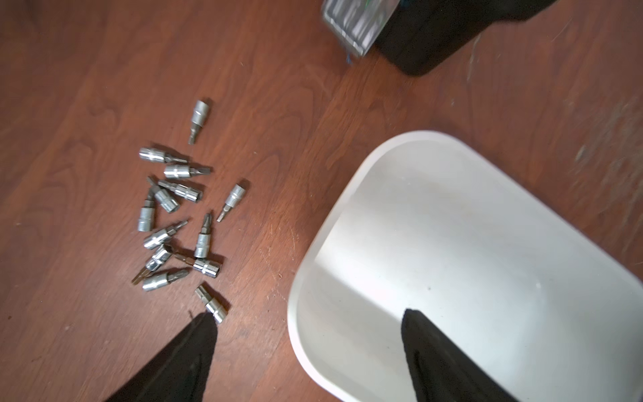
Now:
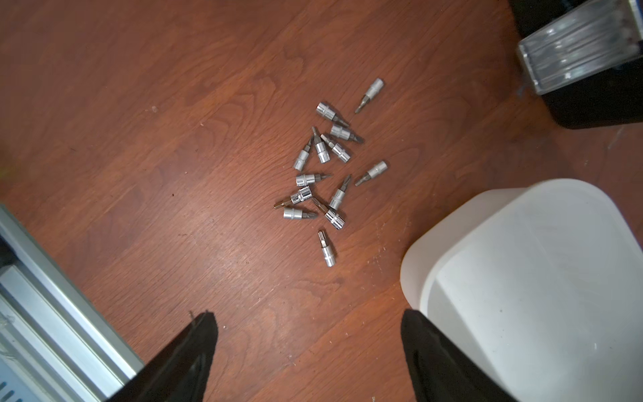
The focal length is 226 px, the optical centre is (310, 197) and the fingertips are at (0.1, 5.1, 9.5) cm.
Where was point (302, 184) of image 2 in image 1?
[154, 245]
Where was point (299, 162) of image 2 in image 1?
[142, 223]
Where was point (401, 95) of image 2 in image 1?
[236, 107]
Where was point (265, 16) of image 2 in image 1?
[53, 80]
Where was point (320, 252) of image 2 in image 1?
[207, 310]
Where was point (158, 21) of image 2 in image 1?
out of view
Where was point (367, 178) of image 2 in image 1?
[228, 208]
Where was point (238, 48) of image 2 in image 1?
[33, 125]
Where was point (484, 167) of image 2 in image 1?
[351, 146]
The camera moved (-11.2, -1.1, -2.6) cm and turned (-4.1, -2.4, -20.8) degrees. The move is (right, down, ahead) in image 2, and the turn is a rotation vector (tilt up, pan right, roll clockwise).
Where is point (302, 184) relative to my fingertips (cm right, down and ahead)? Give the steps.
Same point in image 1: (154, 245)
Lens distortion: small
Corrected for the turn = (154, 245) rotated by (4.1, 2.4, 20.8) degrees = (164, 173)
Shift in x = 164 - 302 = -138 px
Pixels from centre = 164 - 310 = -146 px
Depth = (focal length * move right - pixels from centre * move ahead) / shift = (226 * (-11.2) - (-146) * (-2.6)) / (-138) = (-2531.2 - 379.6) / (-138) = -2910.8 / (-138) = 21.1 cm
Right of the camera = (x - centre x) * depth / focal length = (302 - 310) * 21.1 / 226 = -0.7 cm
Down from the camera = (y - centre y) * depth / focal length = (184 - 197) * 21.1 / 226 = -1.2 cm
Offset = (right, down, depth) - fingertips = (-0.7, -1.2, 21.1) - (0.1, 5.1, 9.5) = (-0.8, -6.3, 11.6) cm
Between the fingers? no
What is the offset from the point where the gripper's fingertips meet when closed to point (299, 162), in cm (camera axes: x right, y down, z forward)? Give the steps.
Same point in image 1: (142, 223)
Lens distortion: small
Corrected for the turn = (142, 223) rotated by (4.1, 2.4, 20.8) degrees = (160, 149)
Shift in x = 160 - 299 = -139 px
Pixels from centre = 160 - 310 = -150 px
Depth = (focal length * move right - pixels from centre * move ahead) / shift = (226 * (-11.2) - (-150) * (-2.6)) / (-139) = (-2531.2 - 390) / (-139) = -2921.2 / (-139) = 21.0 cm
Right of the camera ~ -1.1 cm
Down from the camera ~ -3.0 cm
Offset = (right, down, depth) - fingertips = (-1.1, -3.0, 21.0) - (0.1, 5.1, 9.5) = (-1.2, -8.1, 11.5) cm
Between the fingers? no
